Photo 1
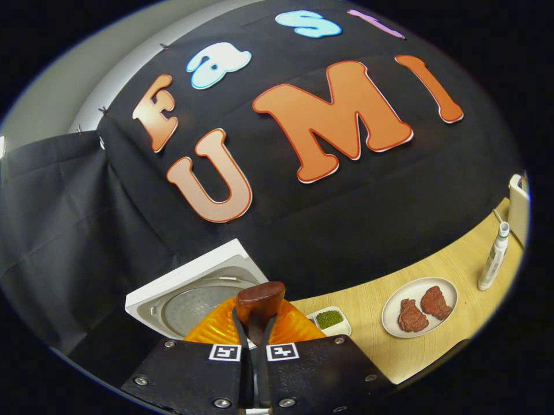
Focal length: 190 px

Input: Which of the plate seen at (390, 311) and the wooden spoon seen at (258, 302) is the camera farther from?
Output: plate
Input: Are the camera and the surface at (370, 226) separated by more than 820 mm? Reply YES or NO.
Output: NO.
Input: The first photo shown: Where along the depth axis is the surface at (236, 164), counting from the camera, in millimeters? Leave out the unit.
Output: 531
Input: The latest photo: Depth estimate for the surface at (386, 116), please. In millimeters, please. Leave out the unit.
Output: 357
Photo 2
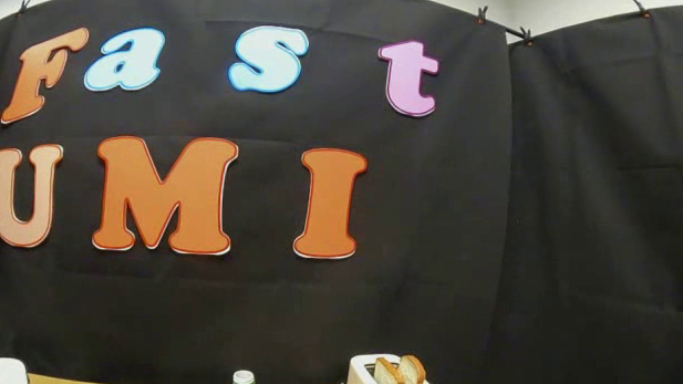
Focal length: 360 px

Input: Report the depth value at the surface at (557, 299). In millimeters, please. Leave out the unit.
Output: 783
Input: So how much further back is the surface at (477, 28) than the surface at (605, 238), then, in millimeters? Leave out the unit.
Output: 375
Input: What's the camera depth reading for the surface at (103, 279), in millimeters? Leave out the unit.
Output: 696
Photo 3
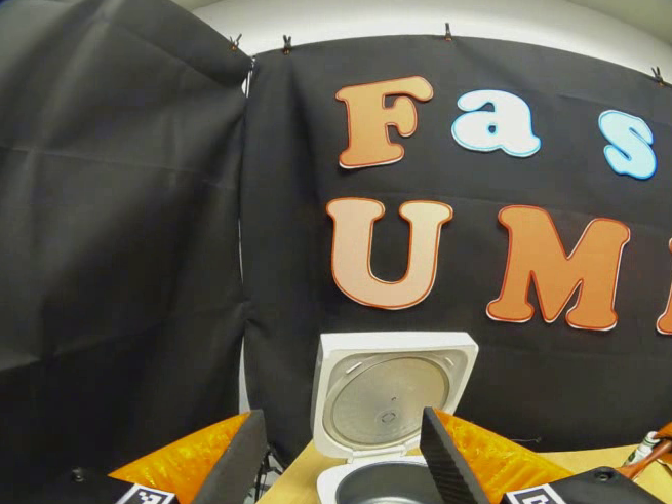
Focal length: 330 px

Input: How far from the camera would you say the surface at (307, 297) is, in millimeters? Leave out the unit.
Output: 885
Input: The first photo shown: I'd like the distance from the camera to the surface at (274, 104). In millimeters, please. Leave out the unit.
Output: 423
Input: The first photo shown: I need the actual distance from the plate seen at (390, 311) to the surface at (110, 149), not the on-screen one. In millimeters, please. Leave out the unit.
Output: 1282
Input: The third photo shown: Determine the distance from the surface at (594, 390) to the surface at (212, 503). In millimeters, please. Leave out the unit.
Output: 905
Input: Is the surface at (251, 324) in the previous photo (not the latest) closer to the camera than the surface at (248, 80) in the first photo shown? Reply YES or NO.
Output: NO.
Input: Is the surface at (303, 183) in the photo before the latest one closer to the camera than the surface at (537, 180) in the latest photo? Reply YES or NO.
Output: NO.
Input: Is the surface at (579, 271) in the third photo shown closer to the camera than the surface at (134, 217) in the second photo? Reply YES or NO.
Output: YES.
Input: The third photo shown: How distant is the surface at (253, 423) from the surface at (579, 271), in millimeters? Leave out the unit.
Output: 762
